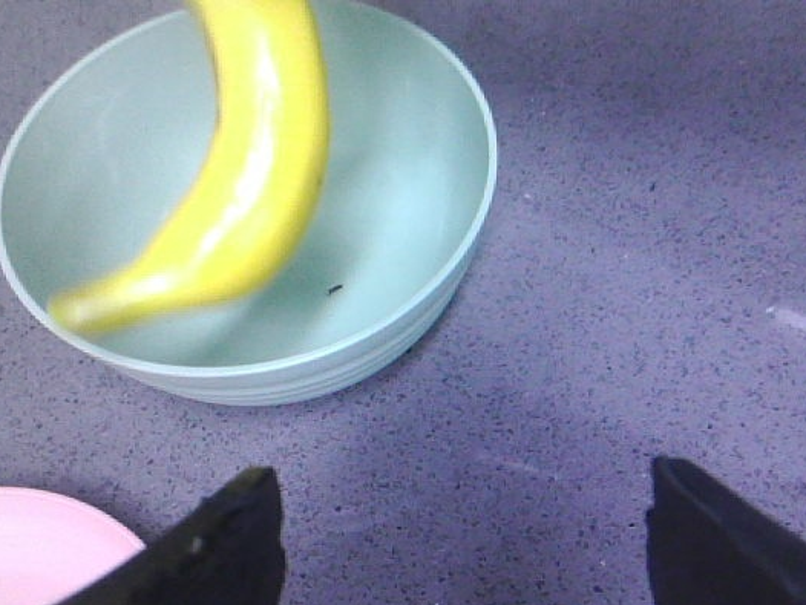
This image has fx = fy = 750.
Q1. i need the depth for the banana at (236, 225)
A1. The distance from the camera to the banana at (236, 225) is 245mm.

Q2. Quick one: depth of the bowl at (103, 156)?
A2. Looking through the camera, the bowl at (103, 156) is about 340mm away.

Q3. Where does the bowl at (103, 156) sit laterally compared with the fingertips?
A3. Lining my fingers up with the bowl at (103, 156) takes a sideways move of 155mm left.

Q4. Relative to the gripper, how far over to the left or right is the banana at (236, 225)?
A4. To line the gripper up with the banana at (236, 225), it needs to move 70mm left.

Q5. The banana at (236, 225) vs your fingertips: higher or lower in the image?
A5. In the image, the banana at (236, 225) appears higher than the fingertips.

